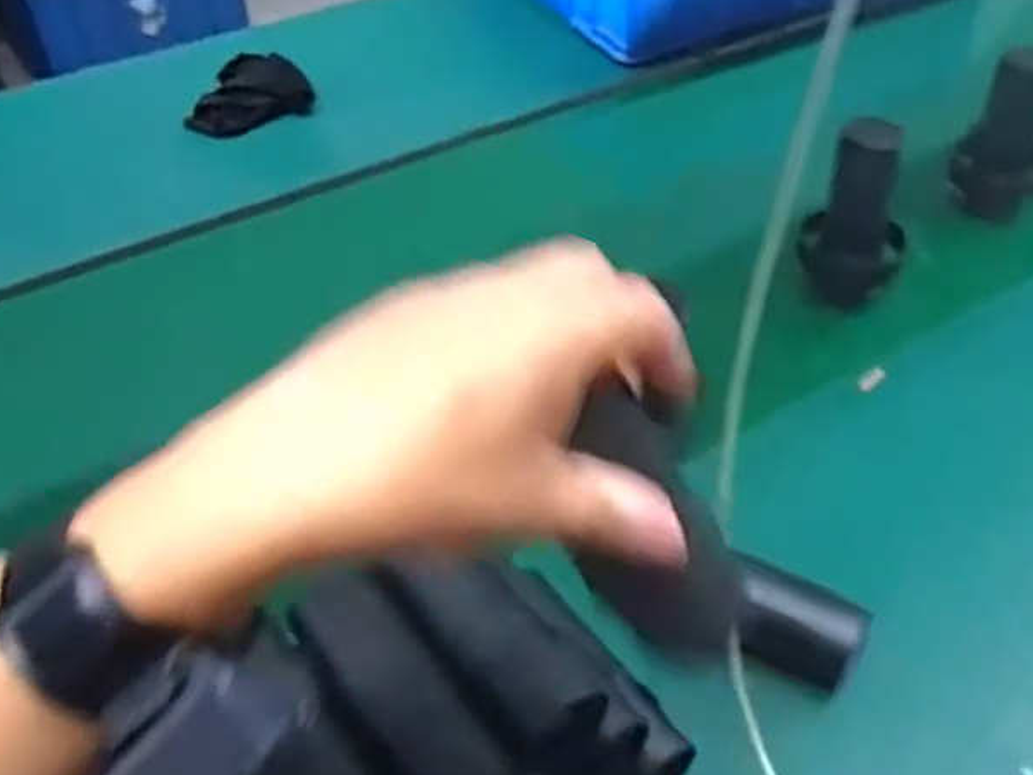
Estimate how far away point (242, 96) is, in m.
1.140
